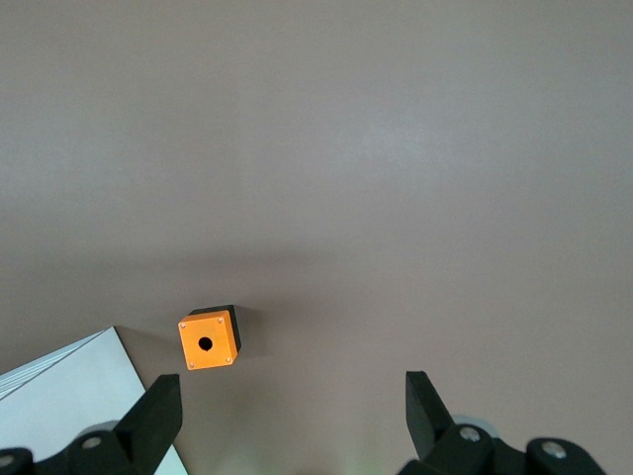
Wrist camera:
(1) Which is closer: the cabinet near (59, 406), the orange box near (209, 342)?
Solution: The cabinet is nearer.
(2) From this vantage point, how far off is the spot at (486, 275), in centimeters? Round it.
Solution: It's 62 cm away.
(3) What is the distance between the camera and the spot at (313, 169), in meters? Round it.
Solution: It's about 0.61 m away.
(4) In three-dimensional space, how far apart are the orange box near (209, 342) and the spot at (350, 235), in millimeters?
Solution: That's roughly 279 mm.
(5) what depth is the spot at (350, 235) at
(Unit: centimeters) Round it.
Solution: It's roughly 62 cm from the lens.
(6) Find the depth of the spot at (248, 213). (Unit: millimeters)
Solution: I'd estimate 620 mm.
